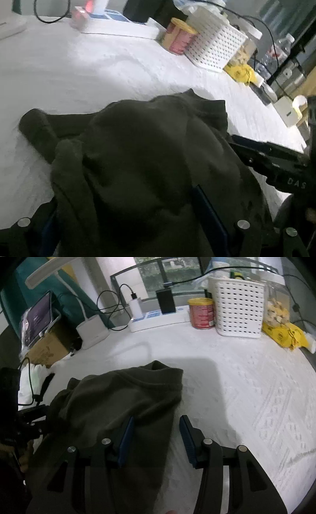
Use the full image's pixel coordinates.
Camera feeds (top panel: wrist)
Is the spot at pixel column 257, row 153 or is the dark green cloth near column 151, row 165 the farther one from the camera?
=> spot at pixel column 257, row 153
please estimate depth for the spot at pixel column 260, row 128
(Unit: m) Just the number.
=> 0.333
How far from the camera would you say the spot at pixel column 225, row 25 is? (Unit: m) Just the number.
=> 0.279
Along the viewing direction, how far away is the spot at pixel column 282, row 67? (Unit: m) Just the number.
=> 0.496
Find the depth of the spot at pixel column 133, row 33. (Unit: m) Just the number.
=> 0.296
Range to the spot at pixel column 39, row 148? (Unit: m) Just the number.
=> 0.107
